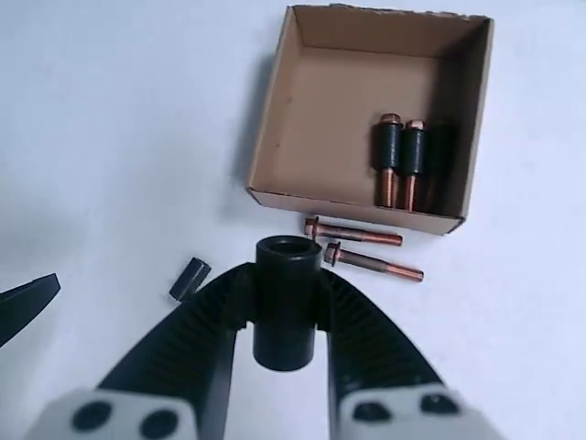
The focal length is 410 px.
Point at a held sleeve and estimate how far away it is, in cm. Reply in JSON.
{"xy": [286, 301], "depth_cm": 12.7}
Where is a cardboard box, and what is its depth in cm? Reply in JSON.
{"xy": [330, 120], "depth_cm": 33.7}
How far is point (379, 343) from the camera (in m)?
0.097
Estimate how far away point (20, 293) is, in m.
0.228
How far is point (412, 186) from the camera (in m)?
0.310
